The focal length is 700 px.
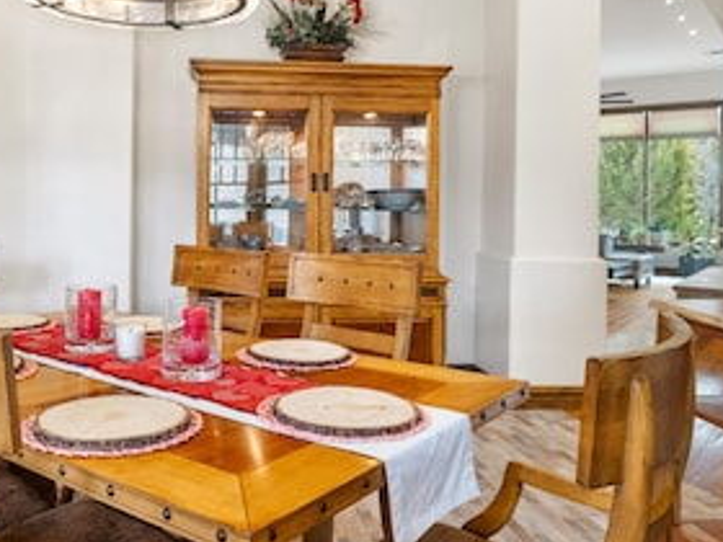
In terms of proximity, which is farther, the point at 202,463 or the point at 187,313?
the point at 187,313

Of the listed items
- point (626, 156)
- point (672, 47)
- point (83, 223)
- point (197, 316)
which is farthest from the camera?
point (626, 156)

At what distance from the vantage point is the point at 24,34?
3348 millimetres

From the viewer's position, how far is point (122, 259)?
11.9ft

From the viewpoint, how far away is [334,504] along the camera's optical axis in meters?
1.13

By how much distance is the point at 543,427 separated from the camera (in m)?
3.78

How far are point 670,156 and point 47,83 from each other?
33.1 ft

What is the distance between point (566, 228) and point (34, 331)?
2.88 meters

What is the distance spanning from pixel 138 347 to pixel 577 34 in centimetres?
312

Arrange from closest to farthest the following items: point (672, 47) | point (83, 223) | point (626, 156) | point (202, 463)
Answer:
1. point (202, 463)
2. point (83, 223)
3. point (672, 47)
4. point (626, 156)

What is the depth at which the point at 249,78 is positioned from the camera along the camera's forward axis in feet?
11.9

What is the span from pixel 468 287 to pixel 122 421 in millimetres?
3363

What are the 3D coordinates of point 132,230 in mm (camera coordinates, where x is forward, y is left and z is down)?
(3844, 1317, -231)

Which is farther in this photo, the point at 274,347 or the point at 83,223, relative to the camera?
the point at 83,223

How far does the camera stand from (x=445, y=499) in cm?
139

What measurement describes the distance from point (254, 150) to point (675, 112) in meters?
8.90

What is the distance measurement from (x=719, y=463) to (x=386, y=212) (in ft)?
6.43

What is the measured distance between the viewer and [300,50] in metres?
3.80

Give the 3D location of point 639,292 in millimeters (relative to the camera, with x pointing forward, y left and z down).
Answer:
(9336, -3297, 232)

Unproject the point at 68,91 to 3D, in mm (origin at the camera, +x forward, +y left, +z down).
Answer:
(3474, 1558, -950)

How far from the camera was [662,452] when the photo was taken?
1.06 m

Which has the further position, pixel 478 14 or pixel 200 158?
pixel 478 14

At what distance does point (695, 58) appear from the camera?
32.3 feet
